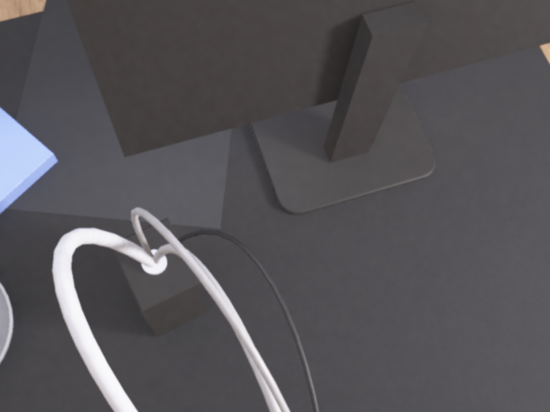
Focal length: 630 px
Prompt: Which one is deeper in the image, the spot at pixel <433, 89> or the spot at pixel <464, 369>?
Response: The spot at pixel <433, 89> is further.

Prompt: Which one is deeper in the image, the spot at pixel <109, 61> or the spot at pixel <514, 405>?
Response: The spot at pixel <514, 405> is further.

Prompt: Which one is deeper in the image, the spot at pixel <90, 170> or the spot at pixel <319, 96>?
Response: The spot at pixel <90, 170> is further.

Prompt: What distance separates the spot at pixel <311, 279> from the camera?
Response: Looks like 0.782 metres.

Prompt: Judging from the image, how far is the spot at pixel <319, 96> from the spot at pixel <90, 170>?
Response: I get 0.317 metres.

